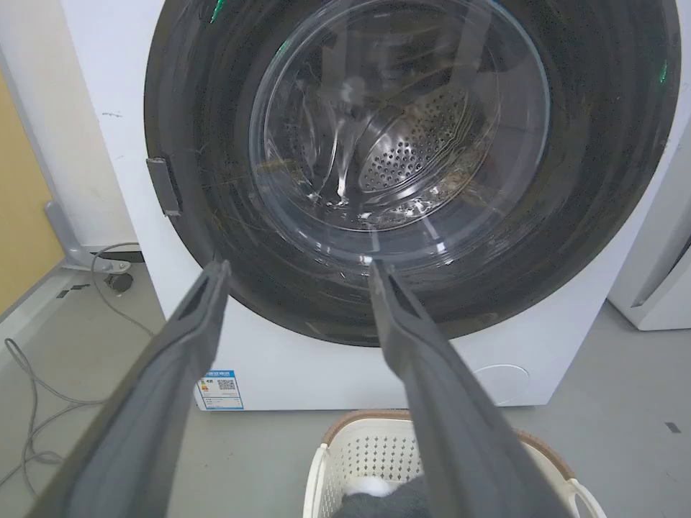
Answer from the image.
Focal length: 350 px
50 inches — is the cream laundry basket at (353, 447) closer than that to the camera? Yes.
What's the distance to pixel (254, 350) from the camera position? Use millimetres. 516 millimetres.
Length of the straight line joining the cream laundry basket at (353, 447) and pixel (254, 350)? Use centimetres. 19.3 centimetres.
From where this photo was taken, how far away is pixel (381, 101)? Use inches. 15.3 inches.
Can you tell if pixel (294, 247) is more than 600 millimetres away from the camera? No.
